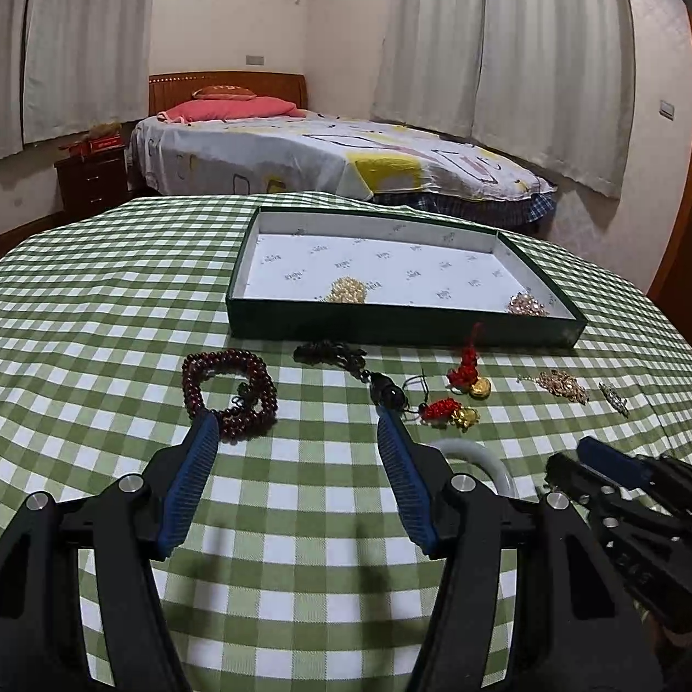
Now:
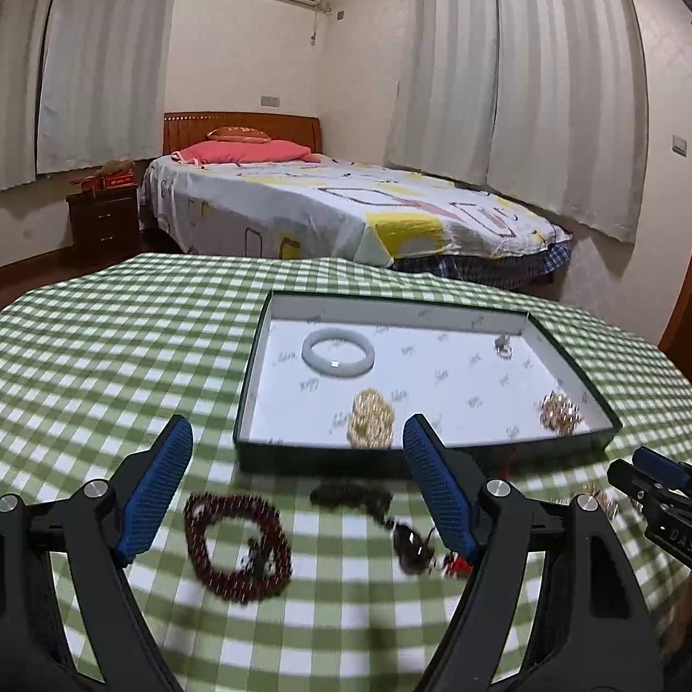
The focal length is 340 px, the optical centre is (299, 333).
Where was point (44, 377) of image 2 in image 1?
[53, 292]
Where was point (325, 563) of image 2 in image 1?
[308, 407]
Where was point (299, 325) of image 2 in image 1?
[284, 237]
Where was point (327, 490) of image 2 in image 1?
[309, 347]
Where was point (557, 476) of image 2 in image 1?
[525, 359]
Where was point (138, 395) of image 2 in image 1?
[141, 293]
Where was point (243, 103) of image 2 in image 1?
[228, 63]
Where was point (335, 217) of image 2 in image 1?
[317, 157]
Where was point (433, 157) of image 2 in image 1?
[419, 112]
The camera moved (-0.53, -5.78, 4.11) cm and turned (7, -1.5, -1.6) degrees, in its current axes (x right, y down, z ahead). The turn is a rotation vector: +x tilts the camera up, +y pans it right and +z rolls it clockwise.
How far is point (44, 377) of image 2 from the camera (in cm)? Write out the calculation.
Match in image 1: (53, 292)
Lens distortion: too large to triangulate
Estimated depth ≈ 26.4 cm
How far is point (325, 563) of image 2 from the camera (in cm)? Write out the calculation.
Match in image 1: (308, 407)
Lens distortion: too large to triangulate
Estimated depth ≈ 15.6 cm
